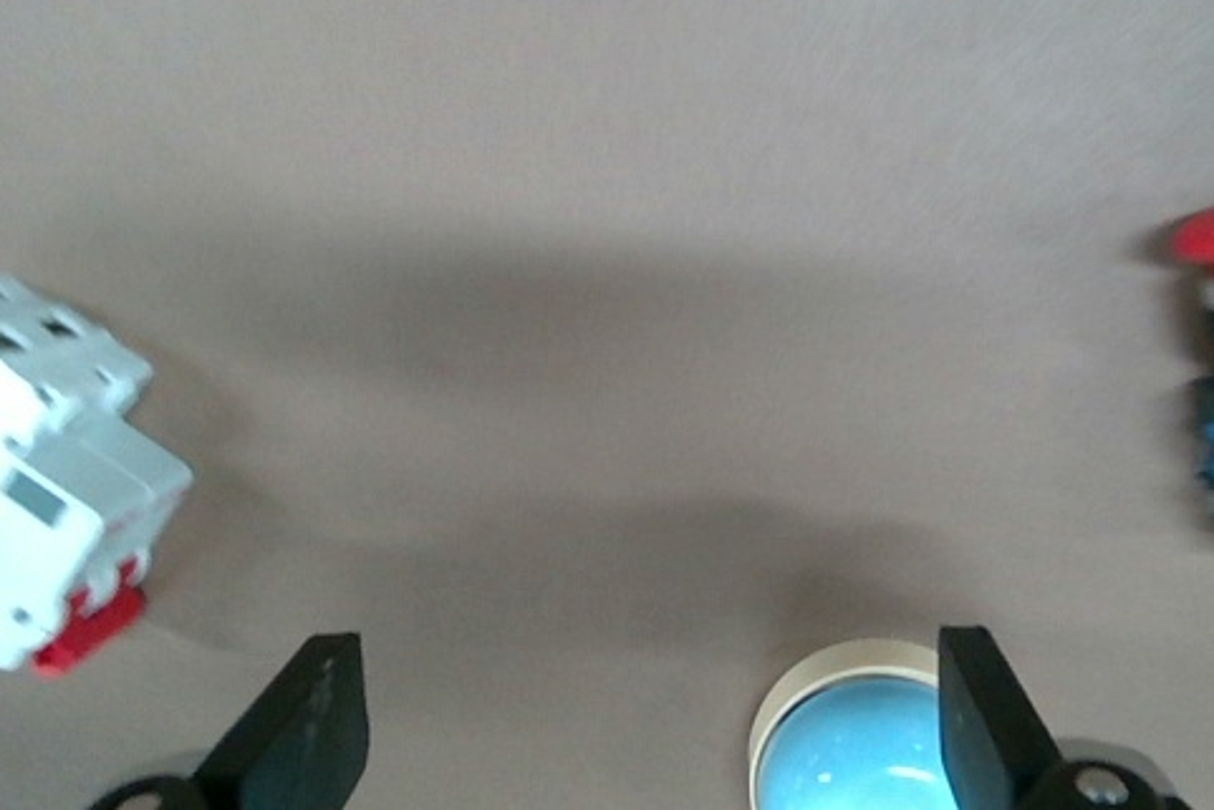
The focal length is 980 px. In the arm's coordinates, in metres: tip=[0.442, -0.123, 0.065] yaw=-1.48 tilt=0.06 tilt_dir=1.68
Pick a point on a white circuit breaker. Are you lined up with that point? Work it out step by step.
White circuit breaker: pixel (39, 503)
Going straight down, the gripper lands at: (685, 502)
Error right in the picture ≈ -0.138 m
Error up in the picture ≈ 0.012 m
Picture right, in the arm's axes = (cos(yaw), sin(yaw)) = (cos(-1.48), sin(-1.48)) = (0.091, -0.996)
Picture up, in the arm's axes = (-sin(yaw), cos(yaw)) = (0.996, 0.091)
Move = error right × picture right + error up × picture up = -0.138 × (0.091, -0.996) + 0.012 × (0.996, 0.091) = (-0.001, 0.139) m
Target = tip + move = (0.442, -0.123) + (-0.001, 0.139) = (0.441, 0.016) m
Length of the move = √((-0.001)² + 0.139²) = 0.139 m
Lined up (within 0.02 m)? 0.139 ≥ 0.02, so no
